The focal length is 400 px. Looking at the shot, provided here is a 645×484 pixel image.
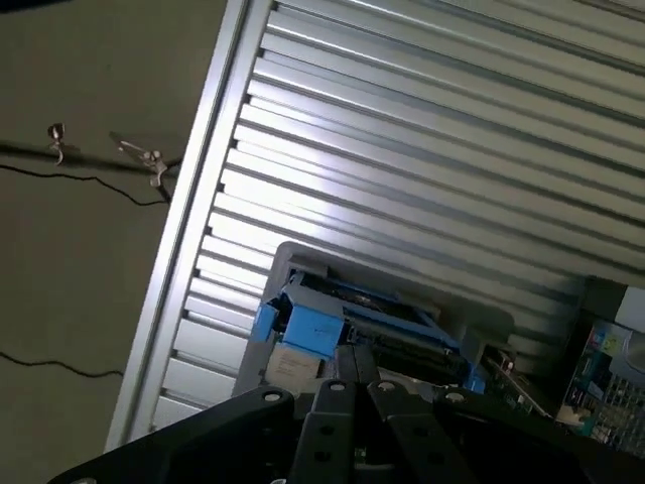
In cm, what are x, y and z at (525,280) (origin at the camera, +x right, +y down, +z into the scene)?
(17.9, 3.0, 34.8)

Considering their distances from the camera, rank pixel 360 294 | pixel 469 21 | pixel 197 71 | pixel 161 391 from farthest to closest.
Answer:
pixel 197 71 → pixel 161 391 → pixel 469 21 → pixel 360 294

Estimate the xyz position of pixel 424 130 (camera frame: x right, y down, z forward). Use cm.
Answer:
(8.8, -9.9, 33.9)

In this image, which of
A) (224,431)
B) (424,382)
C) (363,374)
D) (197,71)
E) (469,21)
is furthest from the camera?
(197,71)

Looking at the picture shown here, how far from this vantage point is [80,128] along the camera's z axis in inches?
47.67

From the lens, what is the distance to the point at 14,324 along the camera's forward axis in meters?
1.273

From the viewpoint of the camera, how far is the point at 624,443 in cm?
27.3

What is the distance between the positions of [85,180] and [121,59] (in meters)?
0.384

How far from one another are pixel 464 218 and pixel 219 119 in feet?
0.762

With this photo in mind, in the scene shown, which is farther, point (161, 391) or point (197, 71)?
point (197, 71)

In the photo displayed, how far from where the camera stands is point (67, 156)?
0.537 metres

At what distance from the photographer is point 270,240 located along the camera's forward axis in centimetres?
35.3

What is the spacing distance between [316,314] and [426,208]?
189mm

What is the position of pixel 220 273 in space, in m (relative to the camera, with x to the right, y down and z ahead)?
(-0.092, 0.025, 0.357)

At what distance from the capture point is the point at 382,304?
29.4 centimetres

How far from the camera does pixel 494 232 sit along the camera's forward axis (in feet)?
1.131

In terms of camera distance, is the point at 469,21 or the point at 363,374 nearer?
the point at 363,374

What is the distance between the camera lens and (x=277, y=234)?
0.352 metres

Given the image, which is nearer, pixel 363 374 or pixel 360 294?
pixel 363 374

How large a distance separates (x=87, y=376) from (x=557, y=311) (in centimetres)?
137.9

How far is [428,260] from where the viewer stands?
0.349 meters

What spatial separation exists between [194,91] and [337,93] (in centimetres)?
98.2

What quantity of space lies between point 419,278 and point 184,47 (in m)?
1.139
